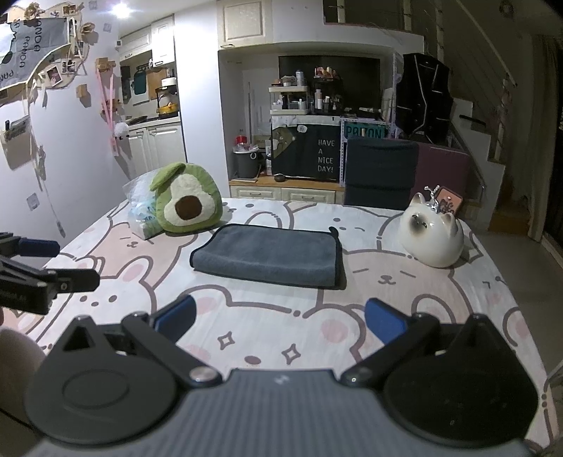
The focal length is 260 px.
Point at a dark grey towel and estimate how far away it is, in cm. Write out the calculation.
Location: (255, 252)
Endpoints: (192, 252), (341, 258)
Size in the image = √((341 − 192)² + (258 − 252)²) = 149 px
Real size ≈ 30.7 cm
Depth = focal length × real size ÷ size in the image = 260 × 30.7 ÷ 149 = 53.6 cm
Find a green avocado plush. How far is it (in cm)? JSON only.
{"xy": [188, 197], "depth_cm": 62.8}
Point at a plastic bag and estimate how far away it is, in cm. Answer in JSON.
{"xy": [143, 224], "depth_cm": 61.5}
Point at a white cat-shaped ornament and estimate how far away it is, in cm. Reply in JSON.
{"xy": [431, 235], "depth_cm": 48.3}
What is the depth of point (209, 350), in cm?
36.3
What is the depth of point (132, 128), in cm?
232.3
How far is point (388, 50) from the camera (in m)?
1.578
